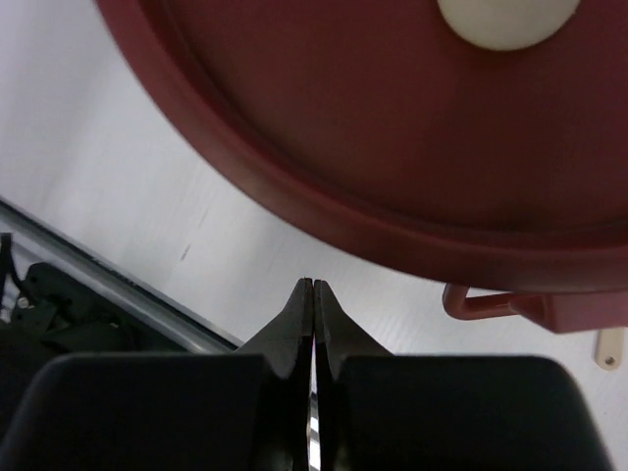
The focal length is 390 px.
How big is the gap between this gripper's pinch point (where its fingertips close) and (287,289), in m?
0.161

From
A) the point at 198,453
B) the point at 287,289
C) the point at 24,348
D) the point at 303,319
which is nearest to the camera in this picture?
the point at 198,453

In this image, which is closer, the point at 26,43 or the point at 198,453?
the point at 198,453

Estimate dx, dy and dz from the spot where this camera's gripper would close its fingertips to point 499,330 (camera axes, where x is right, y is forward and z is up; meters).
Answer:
(0.135, 0.131, -0.047)

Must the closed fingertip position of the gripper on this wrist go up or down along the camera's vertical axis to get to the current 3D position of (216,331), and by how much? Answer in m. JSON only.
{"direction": "down", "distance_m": 0.057}

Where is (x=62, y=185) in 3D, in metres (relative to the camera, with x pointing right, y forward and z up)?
(-0.225, 0.335, 0.047)

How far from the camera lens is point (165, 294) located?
1.075ft

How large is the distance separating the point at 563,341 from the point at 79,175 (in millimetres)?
408

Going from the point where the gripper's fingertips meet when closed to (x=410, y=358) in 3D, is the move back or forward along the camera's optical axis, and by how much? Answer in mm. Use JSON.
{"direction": "back", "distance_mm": 114}

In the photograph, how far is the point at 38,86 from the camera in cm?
32.9

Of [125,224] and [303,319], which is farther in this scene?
[125,224]

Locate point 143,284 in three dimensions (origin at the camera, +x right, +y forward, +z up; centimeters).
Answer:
(-15.0, 33.0, -3.8)

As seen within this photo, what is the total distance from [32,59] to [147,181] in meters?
0.149

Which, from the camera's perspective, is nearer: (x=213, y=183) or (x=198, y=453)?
(x=198, y=453)

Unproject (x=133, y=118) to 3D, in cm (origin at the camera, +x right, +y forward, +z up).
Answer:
(-15.2, 31.6, 10.1)

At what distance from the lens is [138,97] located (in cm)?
31.3

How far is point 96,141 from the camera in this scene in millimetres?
324

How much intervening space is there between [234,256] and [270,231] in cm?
3.8

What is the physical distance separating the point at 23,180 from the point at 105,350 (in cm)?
17.6

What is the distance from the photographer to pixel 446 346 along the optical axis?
288 mm

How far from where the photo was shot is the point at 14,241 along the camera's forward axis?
346mm

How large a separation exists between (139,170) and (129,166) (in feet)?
0.035

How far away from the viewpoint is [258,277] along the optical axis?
31.0cm

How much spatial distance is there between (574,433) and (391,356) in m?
0.015

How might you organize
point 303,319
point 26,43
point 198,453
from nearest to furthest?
point 198,453
point 303,319
point 26,43

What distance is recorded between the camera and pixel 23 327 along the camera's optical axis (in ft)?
1.143

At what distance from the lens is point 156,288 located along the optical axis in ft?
1.078
